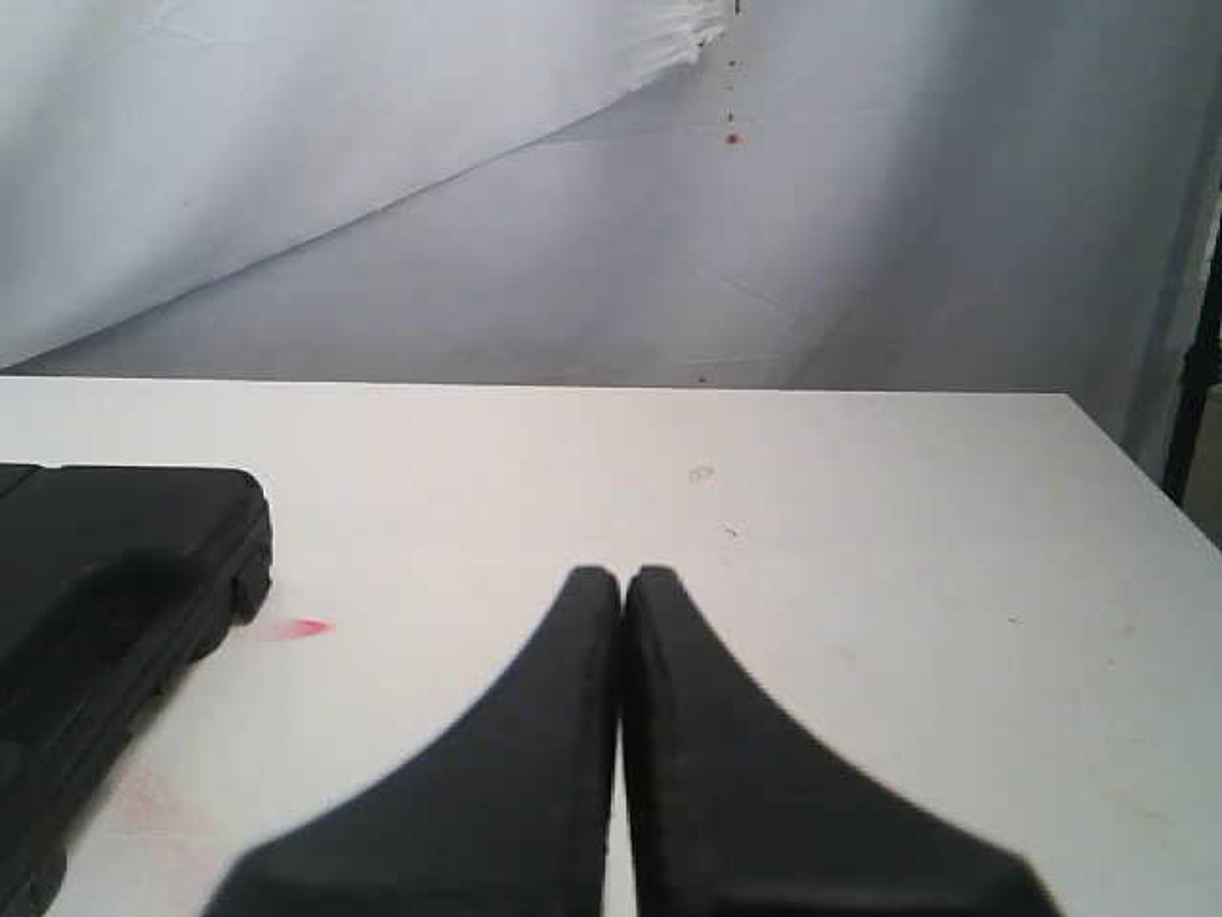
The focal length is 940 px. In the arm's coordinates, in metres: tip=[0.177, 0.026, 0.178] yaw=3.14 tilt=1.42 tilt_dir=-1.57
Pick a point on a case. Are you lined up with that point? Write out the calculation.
Case: pixel (96, 574)
Where the gripper would land if it went straight down: below the picture
Error right in the picture ≈ -0.215 m
Error up in the picture ≈ 0.234 m
Picture right, in the arm's axes = (cos(yaw), sin(yaw)) = (cos(3.14), sin(3.14)) = (-1.000, 0.002)
Picture up, in the arm's axes = (-sin(yaw), cos(yaw)) = (-0.002, -1.000)
Move = error right · picture right + error up · picture up = -0.215 · (-1.000, 0.002) + 0.234 · (-0.002, -1.000) = (0.215, -0.234) m
New position = tip + move = (0.177, 0.026) + (0.215, -0.234) = (0.392, -0.208) m
Length of the move = √(0.215² + (-0.234)²) = 0.318 m
Lined up (within 0.02 m)? 0.318 ≥ 0.02, so no
